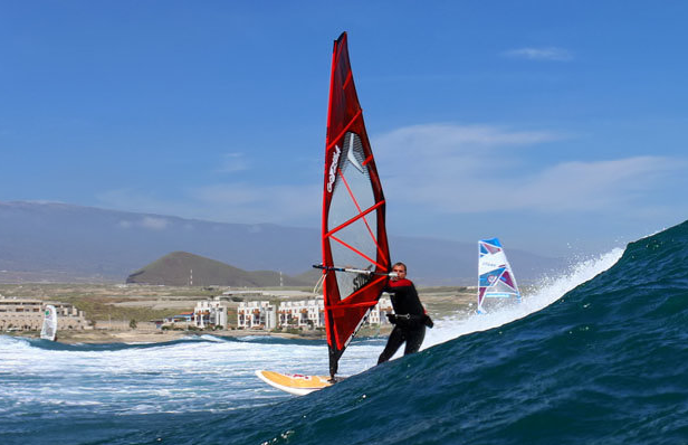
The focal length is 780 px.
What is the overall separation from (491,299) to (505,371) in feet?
123

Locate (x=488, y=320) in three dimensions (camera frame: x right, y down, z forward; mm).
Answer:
(4334, 2933, 23412)

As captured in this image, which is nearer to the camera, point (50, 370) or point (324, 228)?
point (324, 228)

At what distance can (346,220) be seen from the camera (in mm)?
14964

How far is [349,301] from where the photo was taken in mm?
14562

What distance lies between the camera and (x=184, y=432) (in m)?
7.64

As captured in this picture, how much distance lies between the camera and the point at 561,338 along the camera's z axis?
7.19m

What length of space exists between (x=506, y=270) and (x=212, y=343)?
17.8 m

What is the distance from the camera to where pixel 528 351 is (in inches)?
276

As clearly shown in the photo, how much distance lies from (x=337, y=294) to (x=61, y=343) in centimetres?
4617

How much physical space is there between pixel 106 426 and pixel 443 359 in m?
5.26

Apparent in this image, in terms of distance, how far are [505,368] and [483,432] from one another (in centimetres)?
182

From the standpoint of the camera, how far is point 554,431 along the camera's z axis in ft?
15.6

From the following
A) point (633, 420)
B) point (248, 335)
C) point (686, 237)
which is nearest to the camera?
point (633, 420)

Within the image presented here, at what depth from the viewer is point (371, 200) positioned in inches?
615

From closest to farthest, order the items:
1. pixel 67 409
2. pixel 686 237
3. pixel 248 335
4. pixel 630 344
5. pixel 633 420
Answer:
pixel 633 420, pixel 630 344, pixel 686 237, pixel 67 409, pixel 248 335

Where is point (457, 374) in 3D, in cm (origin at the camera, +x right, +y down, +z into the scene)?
(102, 136, 703)

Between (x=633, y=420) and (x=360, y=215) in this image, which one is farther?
(x=360, y=215)

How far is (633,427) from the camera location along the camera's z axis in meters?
4.46

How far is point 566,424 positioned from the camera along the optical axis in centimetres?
482

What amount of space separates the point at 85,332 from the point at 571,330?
69208 mm

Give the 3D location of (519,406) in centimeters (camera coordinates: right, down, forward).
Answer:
(123, 128, 543)

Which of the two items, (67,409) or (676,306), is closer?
(676,306)
